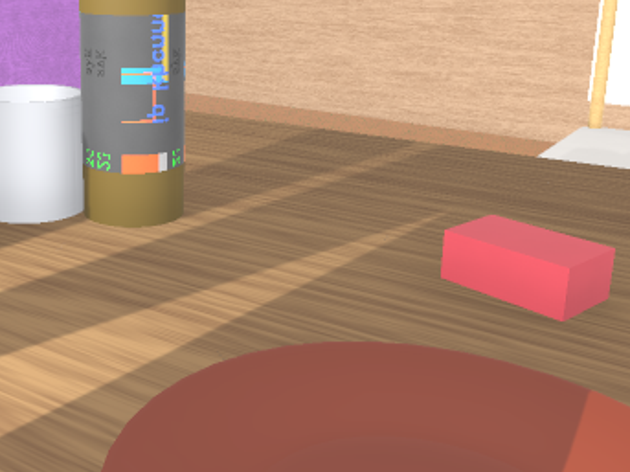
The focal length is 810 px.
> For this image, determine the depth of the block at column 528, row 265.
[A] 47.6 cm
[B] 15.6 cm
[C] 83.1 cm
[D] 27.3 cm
A
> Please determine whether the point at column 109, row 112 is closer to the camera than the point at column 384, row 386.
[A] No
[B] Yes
A
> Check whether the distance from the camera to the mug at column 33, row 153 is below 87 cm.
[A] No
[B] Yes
B
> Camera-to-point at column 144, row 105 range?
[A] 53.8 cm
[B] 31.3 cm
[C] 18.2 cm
A
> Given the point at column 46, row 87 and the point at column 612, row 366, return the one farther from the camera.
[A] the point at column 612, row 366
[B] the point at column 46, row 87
B
